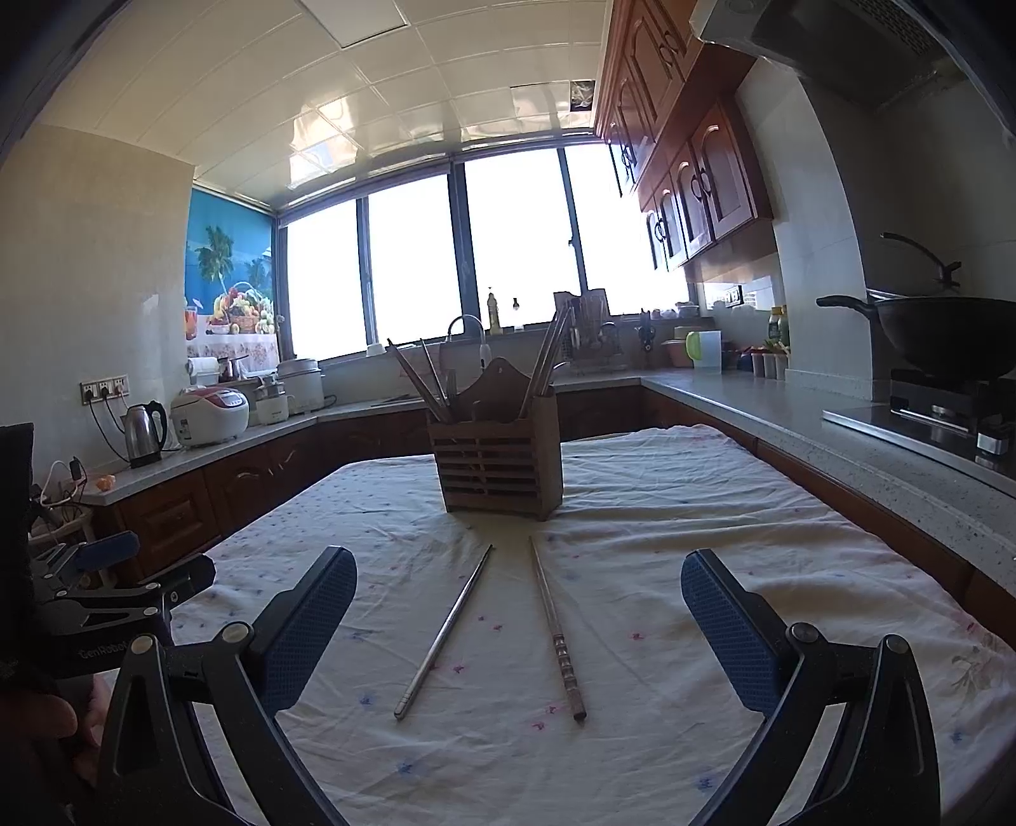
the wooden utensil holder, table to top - 11.0 centimeters
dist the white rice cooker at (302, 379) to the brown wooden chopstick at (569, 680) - 211.8 centimeters
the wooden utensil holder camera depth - 44.1 centimeters
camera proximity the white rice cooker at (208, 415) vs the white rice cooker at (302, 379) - the white rice cooker at (208, 415)
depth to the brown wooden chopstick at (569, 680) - 19.1 centimeters
